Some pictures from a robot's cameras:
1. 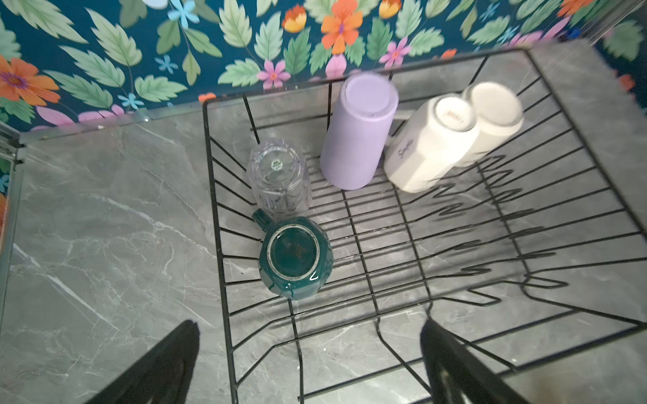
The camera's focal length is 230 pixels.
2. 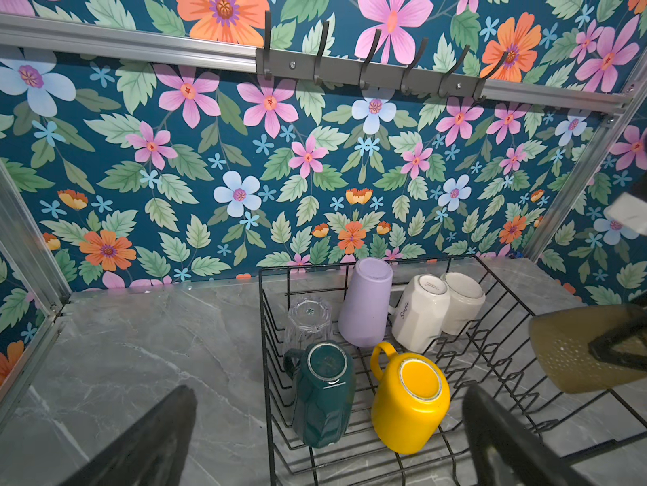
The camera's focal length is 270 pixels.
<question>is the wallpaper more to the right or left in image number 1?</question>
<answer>left</answer>
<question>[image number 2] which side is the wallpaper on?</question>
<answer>right</answer>
